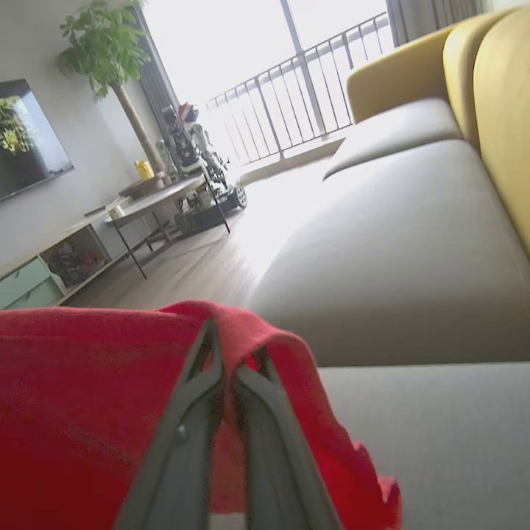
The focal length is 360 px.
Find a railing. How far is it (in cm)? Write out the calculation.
Location: (284, 109)
Opposite edges: (290, 58), (328, 133)
Apparent span = sqrt((328 - 290)^2 + (133 - 58)^2) = 84 px
Physical span ≈ 78.7 cm
Depth = focal length * physical span / apparent span = 360 * 78.7 / 84 = 337.3 cm
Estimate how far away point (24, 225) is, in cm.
264.5
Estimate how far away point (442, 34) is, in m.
2.034
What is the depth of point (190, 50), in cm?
373.8
